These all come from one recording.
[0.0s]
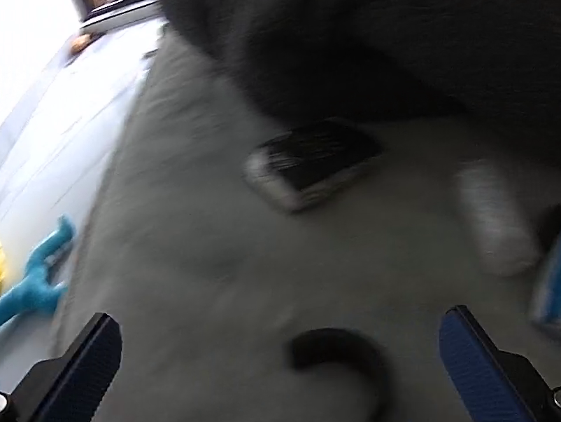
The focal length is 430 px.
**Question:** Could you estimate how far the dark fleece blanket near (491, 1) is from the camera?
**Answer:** From the lens, the dark fleece blanket near (491, 1) is about 19.7 cm away.

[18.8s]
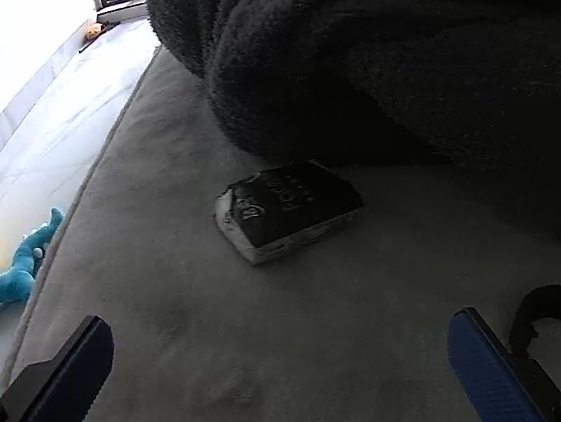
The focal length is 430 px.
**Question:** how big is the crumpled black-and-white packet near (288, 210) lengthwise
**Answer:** The length of the crumpled black-and-white packet near (288, 210) is about 7.6 cm.

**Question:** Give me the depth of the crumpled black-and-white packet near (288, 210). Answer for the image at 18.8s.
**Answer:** Measured from the camera, the crumpled black-and-white packet near (288, 210) is 23.3 cm away.

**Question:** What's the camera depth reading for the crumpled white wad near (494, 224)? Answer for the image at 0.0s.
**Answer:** The distance between the lens and the crumpled white wad near (494, 224) is 18.4 cm.

